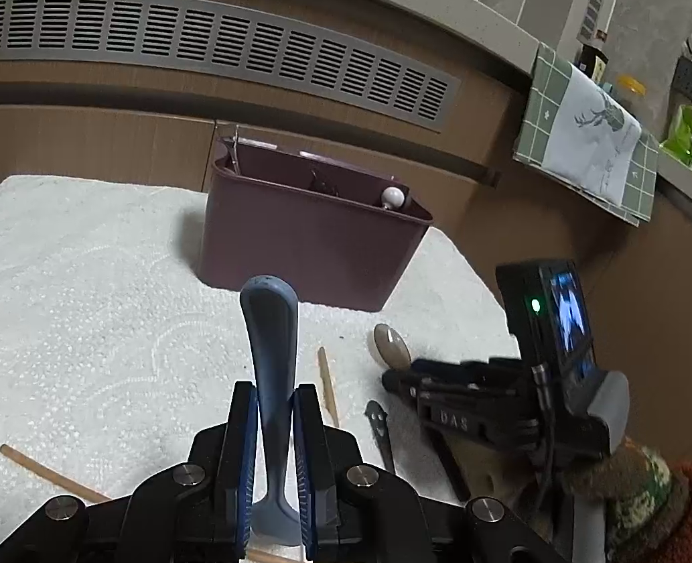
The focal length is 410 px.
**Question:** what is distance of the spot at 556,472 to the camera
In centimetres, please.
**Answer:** 19.4 centimetres.

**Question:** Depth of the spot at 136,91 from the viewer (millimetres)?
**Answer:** 365 millimetres.

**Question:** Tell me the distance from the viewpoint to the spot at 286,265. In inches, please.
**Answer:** 13.3 inches.

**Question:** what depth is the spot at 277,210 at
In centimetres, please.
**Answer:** 30.5 centimetres.

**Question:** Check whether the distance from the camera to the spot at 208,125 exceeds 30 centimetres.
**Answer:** Yes.

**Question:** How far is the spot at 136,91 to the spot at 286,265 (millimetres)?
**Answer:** 257 millimetres.

